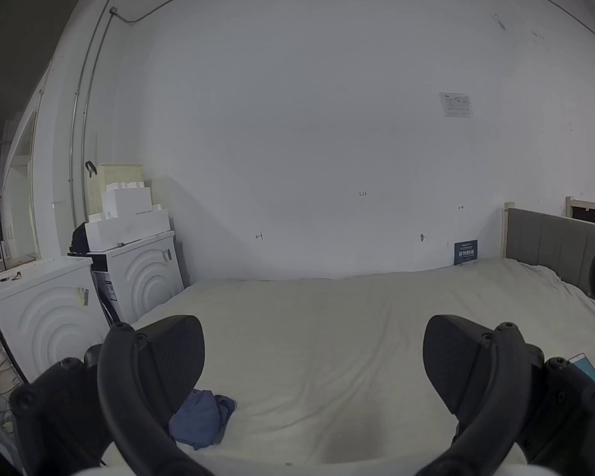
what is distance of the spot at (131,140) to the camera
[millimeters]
It's roughly 1459 mm from the lens.

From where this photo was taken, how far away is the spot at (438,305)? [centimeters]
Roughly 76.2 cm.

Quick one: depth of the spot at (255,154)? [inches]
50.4 in from the camera.

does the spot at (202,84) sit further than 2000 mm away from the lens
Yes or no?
No.

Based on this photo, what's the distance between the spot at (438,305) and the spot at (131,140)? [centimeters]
Somewhere around 237.7 cm.

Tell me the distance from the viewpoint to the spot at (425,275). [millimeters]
Roughly 1062 mm from the viewpoint.

